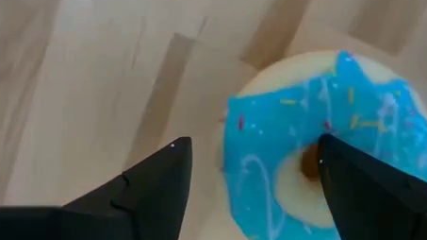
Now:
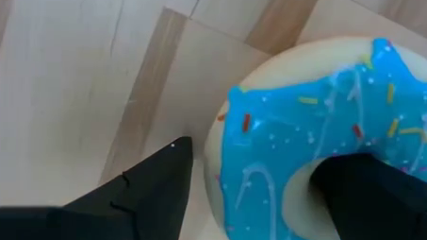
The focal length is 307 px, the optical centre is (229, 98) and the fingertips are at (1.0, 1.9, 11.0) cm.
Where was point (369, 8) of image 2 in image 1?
[338, 30]
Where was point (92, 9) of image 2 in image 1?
[118, 33]
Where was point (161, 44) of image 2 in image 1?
[173, 61]
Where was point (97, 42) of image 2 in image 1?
[121, 60]
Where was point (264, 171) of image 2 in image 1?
[258, 160]
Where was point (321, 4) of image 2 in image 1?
[302, 28]
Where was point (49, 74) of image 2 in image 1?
[81, 86]
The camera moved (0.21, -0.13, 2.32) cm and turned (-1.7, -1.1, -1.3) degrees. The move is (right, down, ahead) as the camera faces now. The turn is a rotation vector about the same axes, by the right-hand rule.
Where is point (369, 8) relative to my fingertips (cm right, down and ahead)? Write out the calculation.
Same point in image 1: (338, 30)
Lens distortion: small
Without the rotation = (338, 30) rotated by (1.7, 1.1, 1.3) degrees = (347, 22)
Parallax in x = 347 − 369 = -22 px
Pixels from centre = 347 − 229 = 118 px
Depth = (focal length × move right − pixels from centre × move ahead) ÷ parallax = (307 × 0.21 − 118 × 2.32) ÷ (-22) = (64.47 − 273.76) ÷ (-22) = -209.29 ÷ (-22) = 9.5 cm
Right of the camera = (x − centre x) × depth ÷ focal length = (369 − 229) × 9.5 ÷ 307 = 4.3 cm
Down from the camera = (y − centre y) × depth ÷ focal length = (8 − 98) × 9.5 ÷ 307 = -2.8 cm
Offset = (right, down, depth) − fingertips = (4.3, -2.8, 9.5) − (1.0, 1.9, 11.0) = (3.3, -4.7, -1.5) cm
If I closed now, would that point be between the fingertips? no
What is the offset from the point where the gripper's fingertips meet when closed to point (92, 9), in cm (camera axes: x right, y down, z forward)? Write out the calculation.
Same point in image 1: (118, 33)
Lens distortion: small
Without the rotation = (118, 33) rotated by (1.7, 1.1, 1.3) degrees = (125, 21)
Parallax in x = 125 − 92 = 33 px
Pixels from centre = 125 − 229 = -104 px
Depth = (focal length × move right − pixels from centre × move ahead) ÷ parallax = (307 × 0.21 − (-104) × 2.32) ÷ 33 = (64.47 − (-241.28)) ÷ 33 = 305.75 ÷ 33 = 9.3 cm
Right of the camera = (x − centre x) × depth ÷ focal length = (92 − 229) × 9.3 ÷ 307 = -4.2 cm
Down from the camera = (y − centre y) × depth ÷ focal length = (9 − 98) × 9.3 ÷ 307 = -2.7 cm
Offset = (right, down, depth) − fingertips = (-4.2, -2.7, 9.3) − (1.0, 1.9, 11.0) = (-5.2, -4.6, -1.7) cm
If I closed now, would that point be between the fingertips? no
